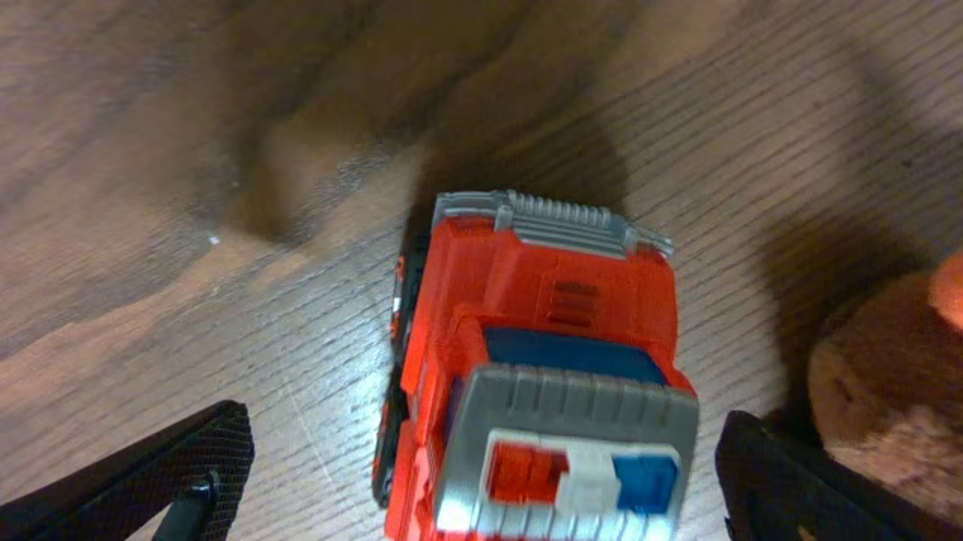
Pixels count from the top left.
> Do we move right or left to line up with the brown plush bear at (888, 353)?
Right
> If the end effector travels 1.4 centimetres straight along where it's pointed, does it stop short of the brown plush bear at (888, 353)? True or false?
True
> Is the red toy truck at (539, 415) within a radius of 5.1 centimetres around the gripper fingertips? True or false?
True
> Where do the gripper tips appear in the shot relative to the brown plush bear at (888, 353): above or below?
Below
